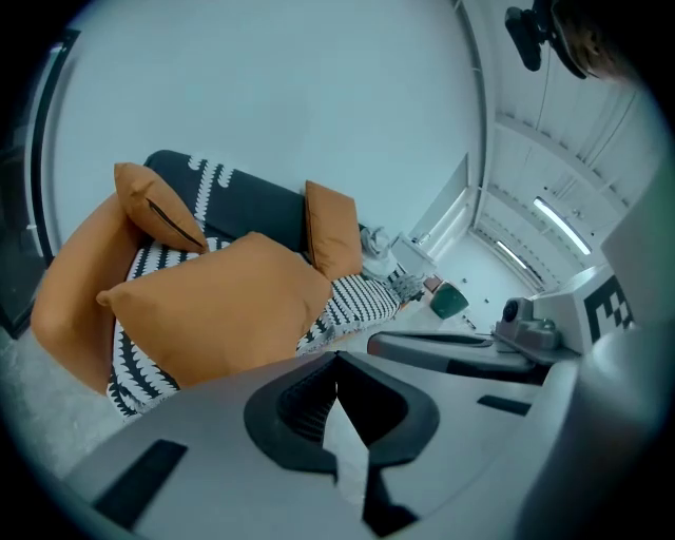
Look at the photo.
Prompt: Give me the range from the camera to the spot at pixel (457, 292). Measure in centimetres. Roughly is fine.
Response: about 262 centimetres

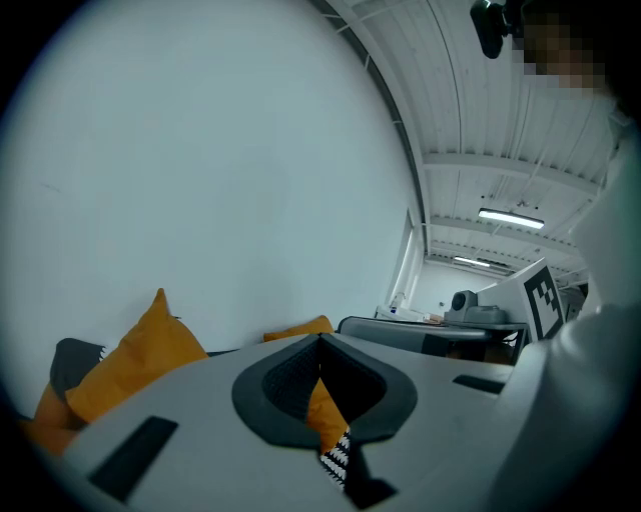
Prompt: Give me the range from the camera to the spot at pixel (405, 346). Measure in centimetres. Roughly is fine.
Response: about 8 centimetres

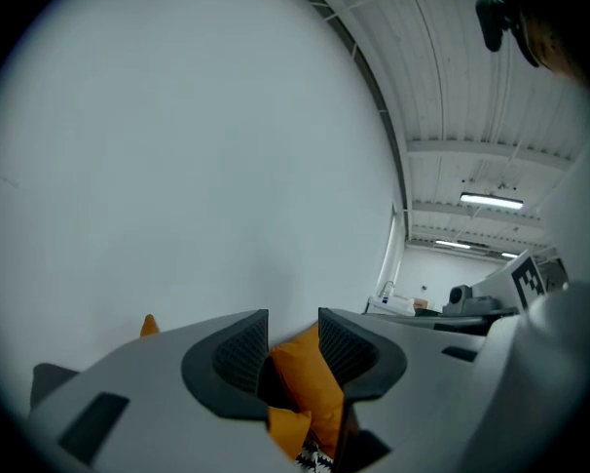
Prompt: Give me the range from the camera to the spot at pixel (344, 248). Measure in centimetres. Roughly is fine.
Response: about 79 centimetres

